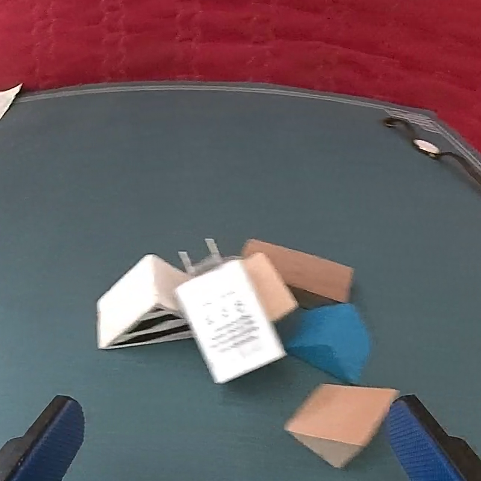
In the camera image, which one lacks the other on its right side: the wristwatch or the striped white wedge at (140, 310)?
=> the wristwatch
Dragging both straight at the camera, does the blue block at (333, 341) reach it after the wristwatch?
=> no
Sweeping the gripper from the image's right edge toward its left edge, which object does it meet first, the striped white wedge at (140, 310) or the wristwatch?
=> the wristwatch
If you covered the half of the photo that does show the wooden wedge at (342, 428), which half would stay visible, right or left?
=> left
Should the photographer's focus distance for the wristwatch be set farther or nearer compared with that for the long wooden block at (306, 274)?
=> farther
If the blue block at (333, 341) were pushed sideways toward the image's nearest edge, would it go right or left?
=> right
